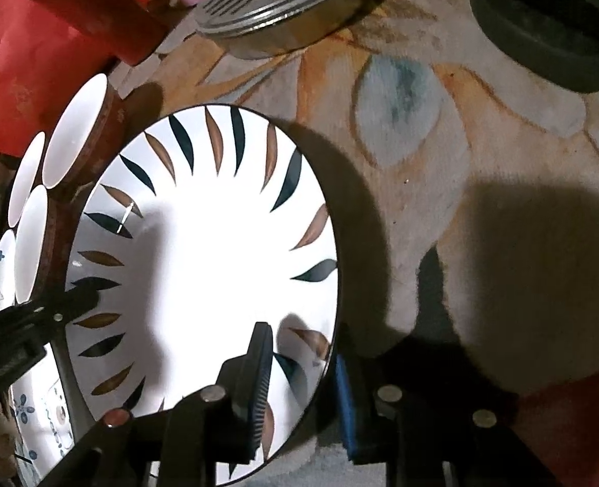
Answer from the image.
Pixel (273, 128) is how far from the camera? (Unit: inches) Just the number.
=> 5.1
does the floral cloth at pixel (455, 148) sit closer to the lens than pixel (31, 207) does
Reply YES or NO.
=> YES.
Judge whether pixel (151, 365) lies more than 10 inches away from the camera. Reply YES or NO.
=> NO.
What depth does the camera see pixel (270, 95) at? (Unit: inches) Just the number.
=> 7.0
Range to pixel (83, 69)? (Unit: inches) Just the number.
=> 11.0
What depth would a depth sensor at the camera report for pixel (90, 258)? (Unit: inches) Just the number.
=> 7.3
